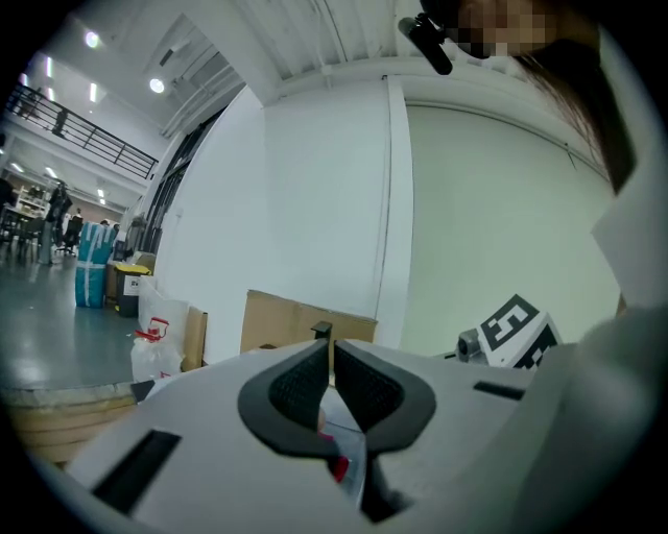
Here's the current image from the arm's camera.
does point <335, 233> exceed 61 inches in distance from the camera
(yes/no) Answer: no
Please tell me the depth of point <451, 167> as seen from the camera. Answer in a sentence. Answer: It's about 28.6 inches away.
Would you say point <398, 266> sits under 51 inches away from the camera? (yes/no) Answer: yes
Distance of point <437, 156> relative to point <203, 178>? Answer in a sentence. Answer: The distance is about 80.1 inches.
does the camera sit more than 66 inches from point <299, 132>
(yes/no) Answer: no
